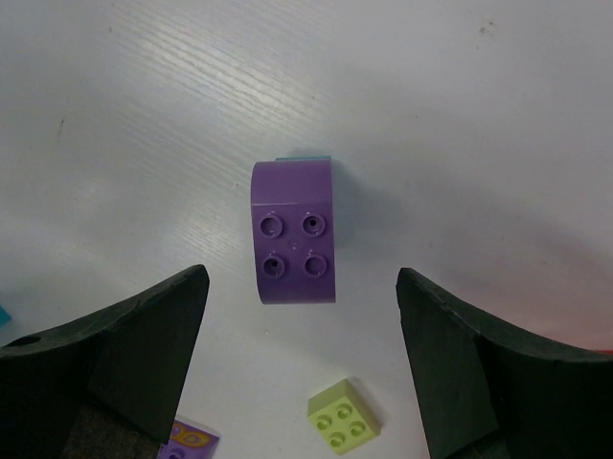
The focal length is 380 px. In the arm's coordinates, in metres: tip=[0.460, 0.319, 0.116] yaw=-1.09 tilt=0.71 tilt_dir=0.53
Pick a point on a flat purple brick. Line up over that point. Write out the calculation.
Flat purple brick: at (187, 445)
Spot straight below the gripper: (300, 274)
Error right in the image ≈ -0.091 m
Error up in the image ≈ -0.152 m
Image right, in the arm's axes = (cos(yaw), sin(yaw)) = (cos(-1.09), sin(-1.09)) = (0.462, -0.887)
Image up, in the arm's axes = (-sin(yaw), cos(yaw)) = (0.887, 0.462)
Move = error right × image right + error up × image up = -0.091 × (0.462, -0.887) + (-0.152) × (0.887, 0.462) = (-0.177, 0.010) m
Goal = tip + move = (0.460, 0.319) + (-0.177, 0.010) = (0.283, 0.329) m
Distance to move = √((-0.177)² + 0.010²) = 0.177 m
Already lined up (within 0.02 m)? 0.177 ≥ 0.02, so no
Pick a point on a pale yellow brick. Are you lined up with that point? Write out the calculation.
Pale yellow brick: at (343, 415)
Spot straight below the gripper: (300, 274)
Error right in the image ≈ 0.020 m
Error up in the image ≈ -0.122 m
Image right, in the arm's axes = (cos(yaw), sin(yaw)) = (cos(-1.09), sin(-1.09)) = (0.462, -0.887)
Image up, in the arm's axes = (-sin(yaw), cos(yaw)) = (0.887, 0.462)
Move = error right × image right + error up × image up = 0.020 × (0.462, -0.887) + (-0.122) × (0.887, 0.462) = (-0.099, -0.074) m
Goal = tip + move = (0.460, 0.319) + (-0.099, -0.074) = (0.361, 0.245) m
Distance to move = √((-0.099)² + (-0.074)²) = 0.124 m
Lined up (within 0.02 m)? 0.124 ≥ 0.02, so no
